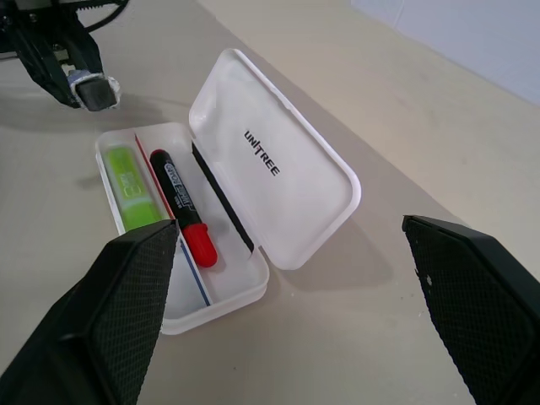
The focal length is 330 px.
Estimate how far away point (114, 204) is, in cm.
26.6
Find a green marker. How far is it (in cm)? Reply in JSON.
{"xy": [139, 211], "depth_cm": 26.2}
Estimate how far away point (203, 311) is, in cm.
21.5
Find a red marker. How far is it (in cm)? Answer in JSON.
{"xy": [194, 229], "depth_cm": 25.7}
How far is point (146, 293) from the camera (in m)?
0.07
